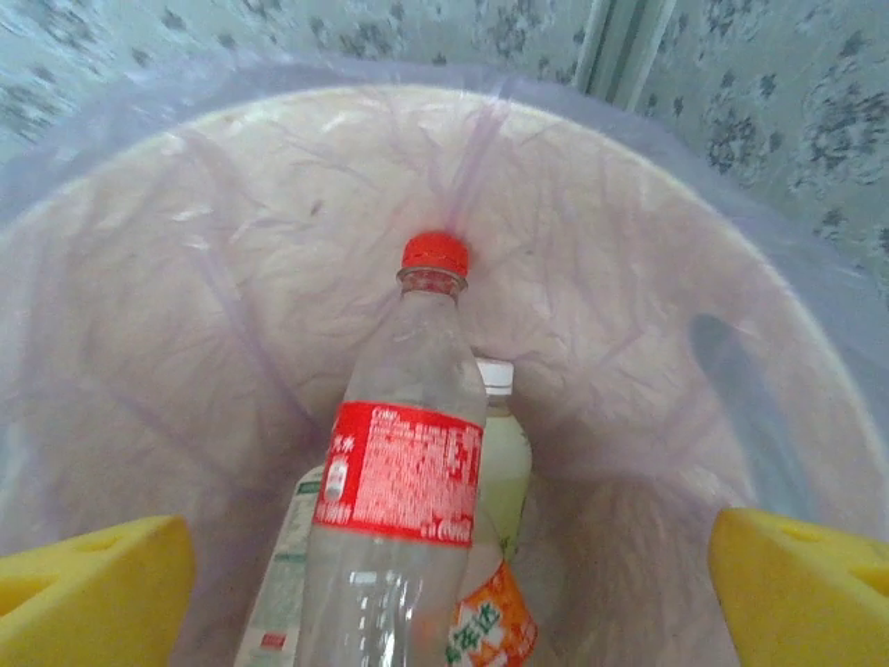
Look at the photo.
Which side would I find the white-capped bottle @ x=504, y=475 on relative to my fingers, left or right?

right

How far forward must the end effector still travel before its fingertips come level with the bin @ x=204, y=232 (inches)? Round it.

6

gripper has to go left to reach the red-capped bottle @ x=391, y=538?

yes

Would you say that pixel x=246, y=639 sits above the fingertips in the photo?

no

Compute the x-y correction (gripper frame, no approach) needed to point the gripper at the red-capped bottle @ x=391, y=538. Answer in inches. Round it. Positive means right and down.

-1, 3

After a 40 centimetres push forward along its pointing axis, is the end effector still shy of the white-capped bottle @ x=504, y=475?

no

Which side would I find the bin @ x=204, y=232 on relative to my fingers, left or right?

left

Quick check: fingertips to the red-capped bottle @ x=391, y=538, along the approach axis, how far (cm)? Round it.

7

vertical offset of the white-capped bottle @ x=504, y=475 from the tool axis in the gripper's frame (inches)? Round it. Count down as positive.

5

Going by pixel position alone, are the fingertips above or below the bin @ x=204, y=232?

below

